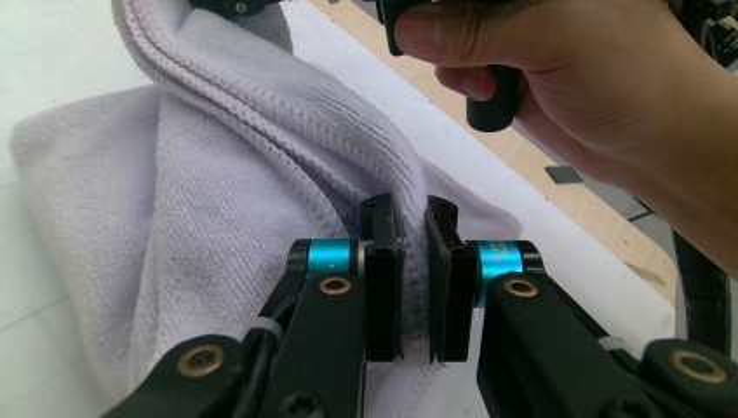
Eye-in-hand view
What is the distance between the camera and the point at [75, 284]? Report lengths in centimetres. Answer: 11.3 cm
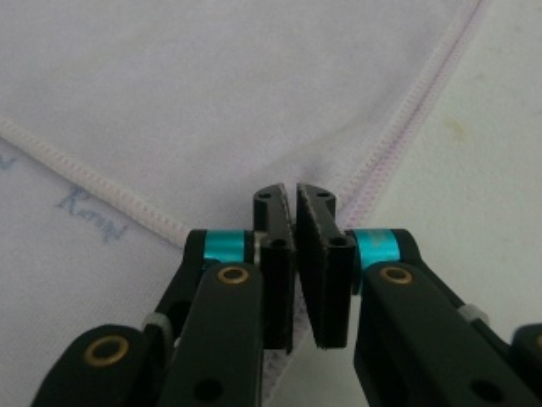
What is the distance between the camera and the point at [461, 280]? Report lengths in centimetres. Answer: 11.5 cm
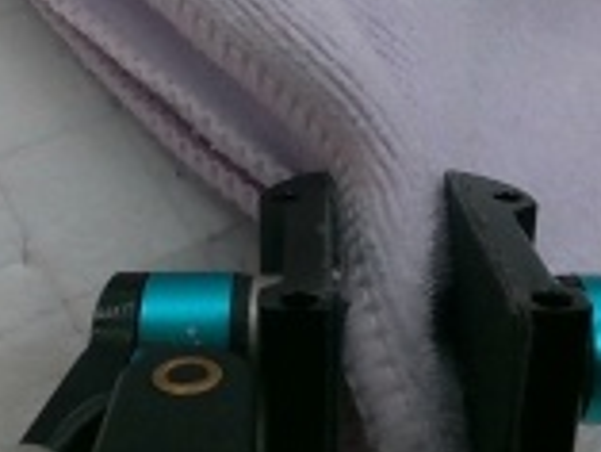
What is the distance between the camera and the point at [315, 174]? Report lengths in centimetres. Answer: 9.5 cm
